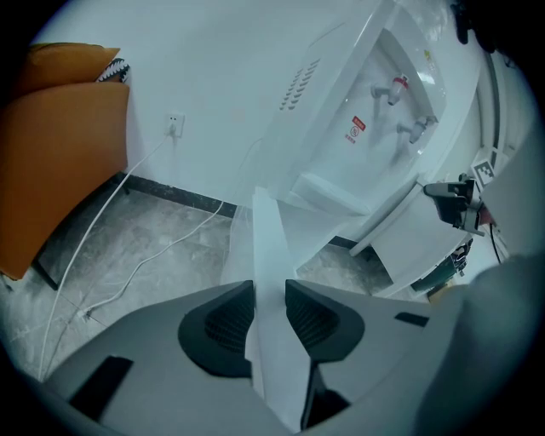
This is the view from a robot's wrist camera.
Straight-line distance, the spot at (164,202) to the wall socket at (177,123): 0.387 m.
The range from the camera to the wall socket at (177,123) is 0.347 m.
Between the spot at (212,134) and the spot at (247,150), the distance is 0.145 m.
